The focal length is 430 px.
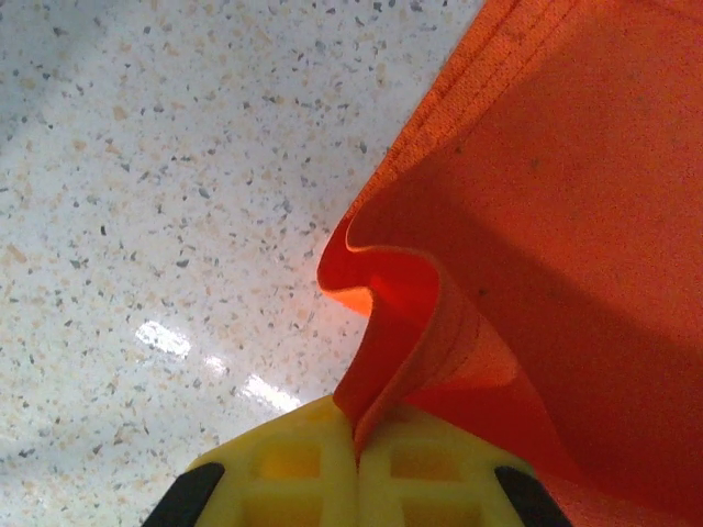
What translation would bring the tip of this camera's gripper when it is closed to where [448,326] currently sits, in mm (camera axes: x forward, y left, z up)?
(3, -21, 20)

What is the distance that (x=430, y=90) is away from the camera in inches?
5.48

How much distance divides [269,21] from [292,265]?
7.9cm

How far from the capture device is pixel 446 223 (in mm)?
148

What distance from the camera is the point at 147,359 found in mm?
155

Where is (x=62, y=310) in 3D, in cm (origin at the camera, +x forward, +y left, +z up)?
(15.0, 10.3, -1.7)

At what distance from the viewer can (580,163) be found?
0.146 metres

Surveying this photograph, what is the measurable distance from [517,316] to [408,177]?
0.213 ft

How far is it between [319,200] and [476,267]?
60mm

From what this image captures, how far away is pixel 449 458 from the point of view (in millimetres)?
68

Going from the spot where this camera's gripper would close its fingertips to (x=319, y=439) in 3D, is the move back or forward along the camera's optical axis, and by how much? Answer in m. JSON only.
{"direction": "back", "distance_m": 0.022}

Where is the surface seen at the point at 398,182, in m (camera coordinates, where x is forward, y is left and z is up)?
(0.144, -0.016, 0.027)

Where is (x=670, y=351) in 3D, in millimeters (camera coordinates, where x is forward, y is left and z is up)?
(159, -120, -33)

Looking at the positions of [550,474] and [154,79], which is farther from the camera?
[550,474]

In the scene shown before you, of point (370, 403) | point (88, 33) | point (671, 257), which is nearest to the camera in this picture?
point (370, 403)

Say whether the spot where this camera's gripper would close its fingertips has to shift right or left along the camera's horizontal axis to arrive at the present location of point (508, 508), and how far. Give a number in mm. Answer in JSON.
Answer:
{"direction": "right", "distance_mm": 18}

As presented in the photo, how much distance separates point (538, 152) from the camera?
14.4 centimetres

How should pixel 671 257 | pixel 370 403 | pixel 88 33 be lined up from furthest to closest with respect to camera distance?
pixel 671 257 → pixel 88 33 → pixel 370 403

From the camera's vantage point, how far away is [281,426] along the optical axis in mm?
75

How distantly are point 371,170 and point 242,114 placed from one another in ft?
0.152

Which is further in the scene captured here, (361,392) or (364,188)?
(364,188)

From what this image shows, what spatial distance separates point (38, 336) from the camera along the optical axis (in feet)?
0.497

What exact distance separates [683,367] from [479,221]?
9.8 cm

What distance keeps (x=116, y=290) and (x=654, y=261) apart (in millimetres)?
193

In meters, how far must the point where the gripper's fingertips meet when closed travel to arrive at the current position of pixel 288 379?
0.072

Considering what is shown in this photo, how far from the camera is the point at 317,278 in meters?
0.148

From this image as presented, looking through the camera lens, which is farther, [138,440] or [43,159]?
[138,440]
